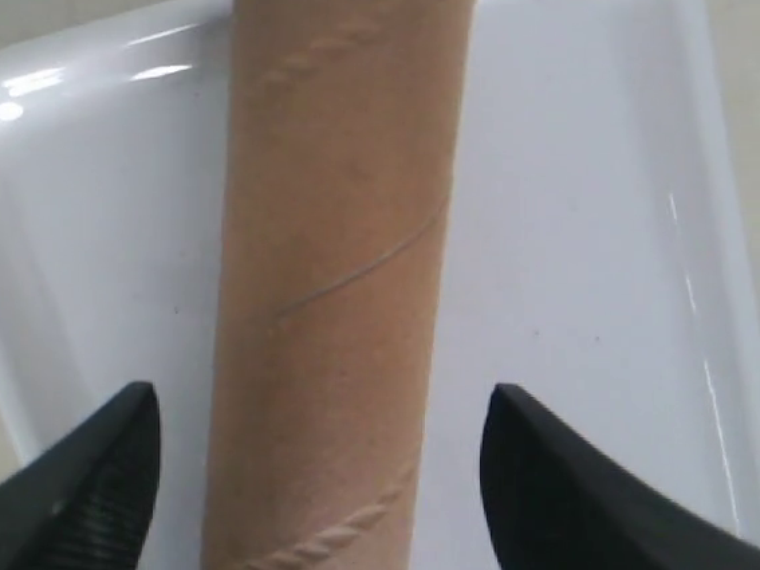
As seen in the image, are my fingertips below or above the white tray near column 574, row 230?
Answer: The fingertips appear below the white tray near column 574, row 230 in the image.
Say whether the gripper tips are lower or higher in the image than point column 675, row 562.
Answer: In the image, the gripper tips appear higher than point column 675, row 562.
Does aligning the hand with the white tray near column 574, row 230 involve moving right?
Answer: Yes
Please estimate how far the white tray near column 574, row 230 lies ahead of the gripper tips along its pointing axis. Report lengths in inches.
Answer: Estimated 2.5 inches.
